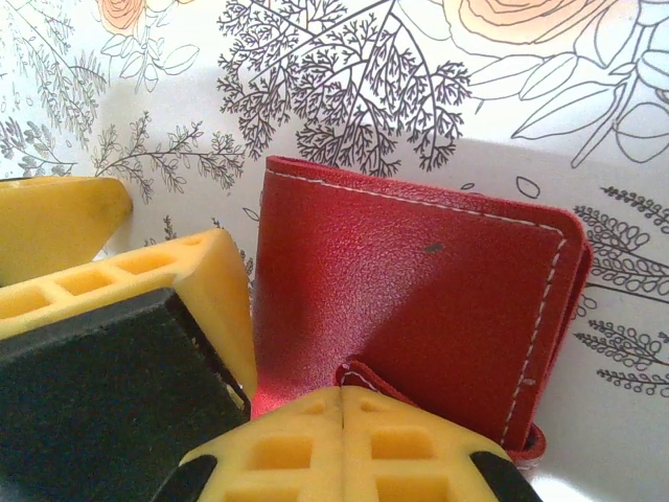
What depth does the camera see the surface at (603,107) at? 7.3 cm
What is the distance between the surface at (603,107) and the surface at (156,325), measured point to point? 8.6 cm
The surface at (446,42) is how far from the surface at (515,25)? 1.4 cm
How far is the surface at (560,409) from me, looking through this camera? 8.4 cm
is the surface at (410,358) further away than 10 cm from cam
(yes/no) No
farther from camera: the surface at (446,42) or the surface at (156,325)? The surface at (446,42)
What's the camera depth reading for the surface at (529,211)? 6.7 cm
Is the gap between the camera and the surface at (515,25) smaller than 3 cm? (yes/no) No
